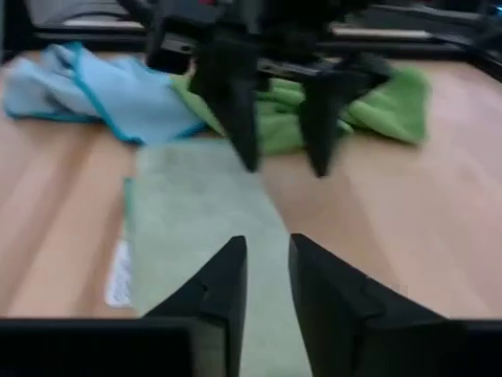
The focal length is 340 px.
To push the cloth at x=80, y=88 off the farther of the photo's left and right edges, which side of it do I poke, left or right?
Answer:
left
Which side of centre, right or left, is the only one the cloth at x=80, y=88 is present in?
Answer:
left
